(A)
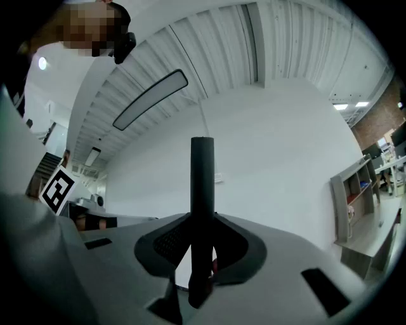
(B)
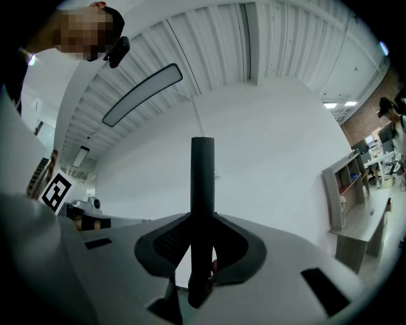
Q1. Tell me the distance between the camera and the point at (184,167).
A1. roughly 102.1 cm

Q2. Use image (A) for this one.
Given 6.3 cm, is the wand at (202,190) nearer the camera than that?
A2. nope

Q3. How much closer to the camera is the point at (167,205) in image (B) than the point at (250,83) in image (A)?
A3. 19.3 cm

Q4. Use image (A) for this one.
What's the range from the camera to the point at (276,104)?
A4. roughly 89.8 cm

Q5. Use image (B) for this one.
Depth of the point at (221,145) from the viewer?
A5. roughly 97.1 cm

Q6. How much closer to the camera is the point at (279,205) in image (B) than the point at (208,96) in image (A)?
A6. 67.0 cm

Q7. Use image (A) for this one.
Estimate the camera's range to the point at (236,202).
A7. roughly 78.7 cm

